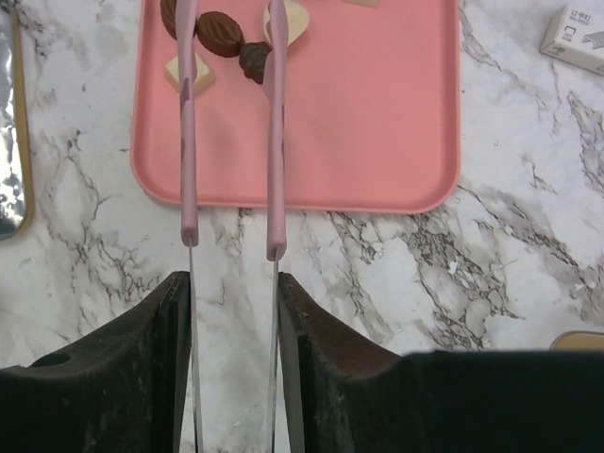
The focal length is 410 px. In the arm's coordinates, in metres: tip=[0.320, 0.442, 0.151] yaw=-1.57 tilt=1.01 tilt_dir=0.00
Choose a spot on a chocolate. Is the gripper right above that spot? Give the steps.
Chocolate: pixel (256, 51)
Spot straight below the gripper: (242, 284)
Error right in the image ≈ 0.011 m
Error up in the image ≈ 0.156 m
Image right, in the arm's axes = (cos(yaw), sin(yaw)) = (cos(-1.57), sin(-1.57)) = (0.001, -1.000)
Image up, in the arm's axes = (-sin(yaw), cos(yaw)) = (1.000, 0.001)
Move = error right · image right + error up · image up = 0.011 · (0.001, -1.000) + 0.156 · (1.000, 0.001) = (0.156, -0.011) m
New position = tip + move = (0.320, 0.442) + (0.156, -0.011) = (0.476, 0.431) m
Distance to move = √(0.156² + (-0.011)²) = 0.156 m
Lined up (within 0.02 m)? 0.156 ≥ 0.02, so no
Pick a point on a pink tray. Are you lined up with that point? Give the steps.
Pink tray: pixel (372, 101)
Spot straight below the gripper: (242, 284)
Error right in the image ≈ 0.092 m
Error up in the image ≈ 0.126 m
Image right, in the arm's axes = (cos(yaw), sin(yaw)) = (cos(-1.57), sin(-1.57)) = (0.001, -1.000)
Image up, in the arm's axes = (-sin(yaw), cos(yaw)) = (1.000, 0.001)
Move = error right · image right + error up · image up = 0.092 · (0.001, -1.000) + 0.126 · (1.000, 0.001) = (0.126, -0.092) m
New position = tip + move = (0.320, 0.442) + (0.126, -0.092) = (0.446, 0.350) m
Distance to move = √(0.126² + (-0.092)²) = 0.156 m
Lined up (within 0.02 m)? 0.156 ≥ 0.02, so no
